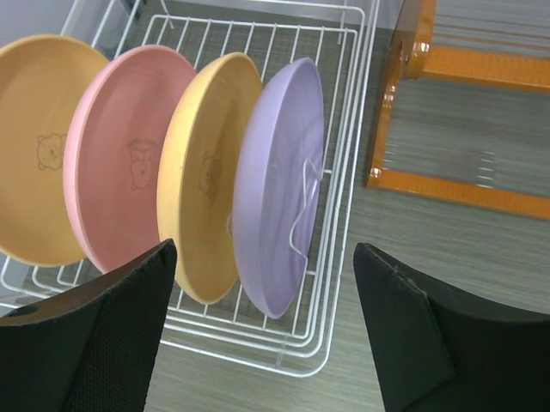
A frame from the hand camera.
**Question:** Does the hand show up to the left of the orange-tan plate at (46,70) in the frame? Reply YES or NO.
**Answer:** NO

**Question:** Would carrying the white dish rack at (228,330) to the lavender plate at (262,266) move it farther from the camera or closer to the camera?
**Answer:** closer

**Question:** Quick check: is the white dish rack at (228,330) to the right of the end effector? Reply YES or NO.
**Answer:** NO

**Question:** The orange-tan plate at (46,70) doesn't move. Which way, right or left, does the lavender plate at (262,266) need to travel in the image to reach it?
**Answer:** left

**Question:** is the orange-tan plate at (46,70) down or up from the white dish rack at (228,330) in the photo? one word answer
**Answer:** up

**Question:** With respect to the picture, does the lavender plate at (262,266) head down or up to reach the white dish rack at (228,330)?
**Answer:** down

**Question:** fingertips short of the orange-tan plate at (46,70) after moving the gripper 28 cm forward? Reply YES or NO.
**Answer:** NO

